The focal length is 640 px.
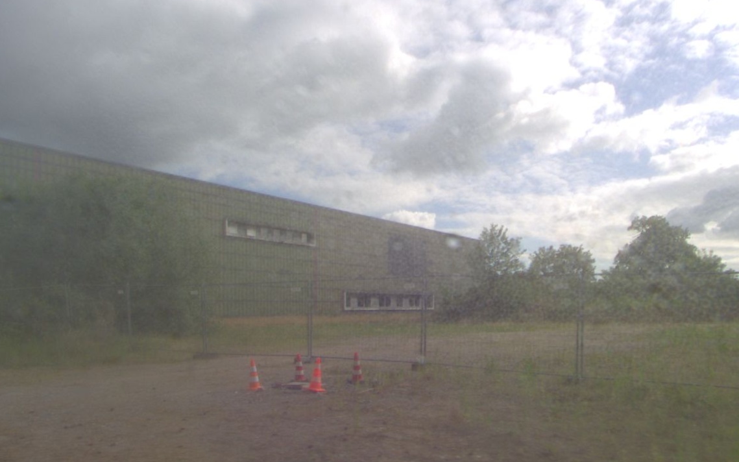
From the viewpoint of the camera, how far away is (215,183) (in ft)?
162

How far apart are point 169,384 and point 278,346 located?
839cm

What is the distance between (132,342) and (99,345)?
1082mm

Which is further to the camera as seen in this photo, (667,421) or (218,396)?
(218,396)

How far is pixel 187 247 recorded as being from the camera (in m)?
27.0

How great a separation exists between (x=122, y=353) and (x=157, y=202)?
43.1 ft

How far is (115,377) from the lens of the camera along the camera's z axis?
43.5ft

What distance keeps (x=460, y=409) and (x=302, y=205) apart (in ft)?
163

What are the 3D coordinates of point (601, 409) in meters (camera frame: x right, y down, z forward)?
(3.33, 2.45, 8.80)

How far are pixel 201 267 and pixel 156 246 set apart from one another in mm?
2065

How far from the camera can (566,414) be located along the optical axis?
8.39m

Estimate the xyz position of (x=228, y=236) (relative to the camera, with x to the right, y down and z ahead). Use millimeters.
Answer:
(-10803, 484, 50038)

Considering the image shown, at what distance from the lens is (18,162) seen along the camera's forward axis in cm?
3755

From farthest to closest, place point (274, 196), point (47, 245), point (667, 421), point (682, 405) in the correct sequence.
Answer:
point (274, 196), point (47, 245), point (682, 405), point (667, 421)

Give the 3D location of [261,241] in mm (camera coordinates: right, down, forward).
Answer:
(-8777, 884, 53073)

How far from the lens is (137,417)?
8.52 meters

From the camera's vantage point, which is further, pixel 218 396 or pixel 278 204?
pixel 278 204

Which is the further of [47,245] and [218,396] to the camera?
[47,245]

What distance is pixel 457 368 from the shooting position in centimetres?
1303

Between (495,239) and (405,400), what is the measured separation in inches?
1769

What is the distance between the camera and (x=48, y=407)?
9502mm

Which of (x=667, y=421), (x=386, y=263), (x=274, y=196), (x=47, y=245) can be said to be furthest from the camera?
(x=386, y=263)

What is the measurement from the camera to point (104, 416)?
28.3 ft
